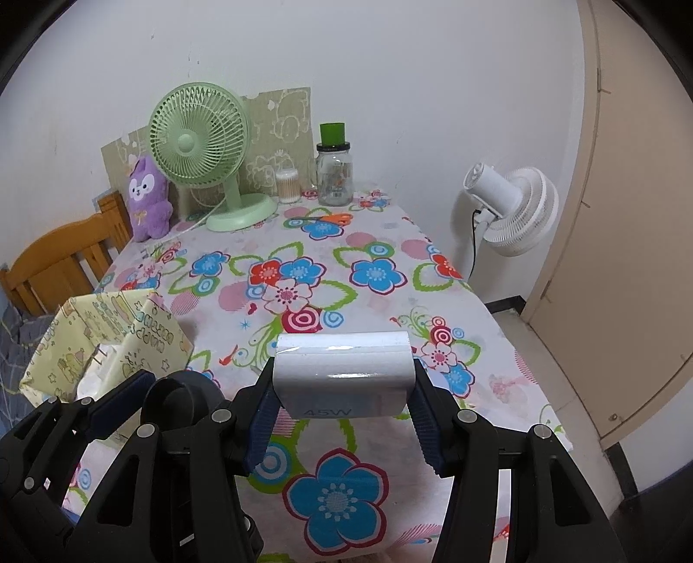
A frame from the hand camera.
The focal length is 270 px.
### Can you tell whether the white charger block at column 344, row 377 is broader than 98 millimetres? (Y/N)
N.

